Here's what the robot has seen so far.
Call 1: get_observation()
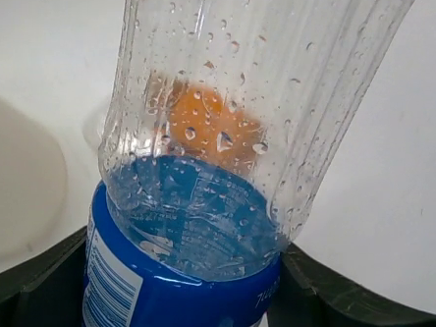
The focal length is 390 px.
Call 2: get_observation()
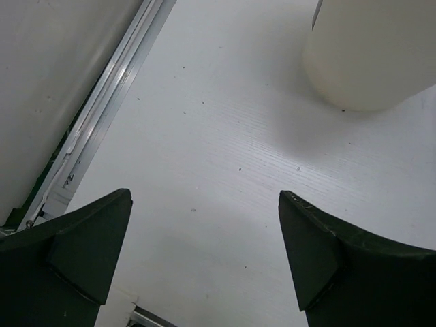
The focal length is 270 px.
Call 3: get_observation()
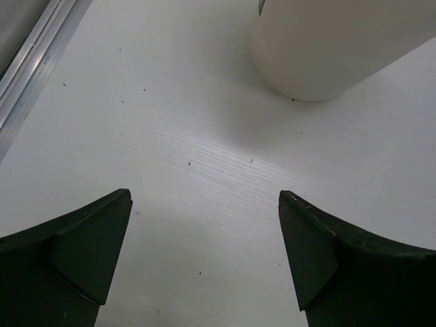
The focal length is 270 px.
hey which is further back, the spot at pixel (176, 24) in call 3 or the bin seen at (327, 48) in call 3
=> spot at pixel (176, 24) in call 3
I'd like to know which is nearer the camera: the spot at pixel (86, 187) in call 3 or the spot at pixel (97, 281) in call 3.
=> spot at pixel (97, 281) in call 3
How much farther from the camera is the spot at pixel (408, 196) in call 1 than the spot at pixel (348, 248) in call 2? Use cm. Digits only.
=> 33.4
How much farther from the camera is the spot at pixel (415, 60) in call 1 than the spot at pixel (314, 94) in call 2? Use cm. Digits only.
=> 7.1
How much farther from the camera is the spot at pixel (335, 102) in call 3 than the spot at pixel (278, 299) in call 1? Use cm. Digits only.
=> 23.8
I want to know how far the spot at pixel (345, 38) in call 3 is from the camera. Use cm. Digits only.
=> 21.9
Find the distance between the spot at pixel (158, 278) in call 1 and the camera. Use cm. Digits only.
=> 9.8
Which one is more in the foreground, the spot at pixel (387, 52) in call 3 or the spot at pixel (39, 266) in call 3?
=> spot at pixel (39, 266) in call 3
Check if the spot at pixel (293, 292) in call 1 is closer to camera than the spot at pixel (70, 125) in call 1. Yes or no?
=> yes
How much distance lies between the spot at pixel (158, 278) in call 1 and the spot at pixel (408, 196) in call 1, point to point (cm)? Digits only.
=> 37.3
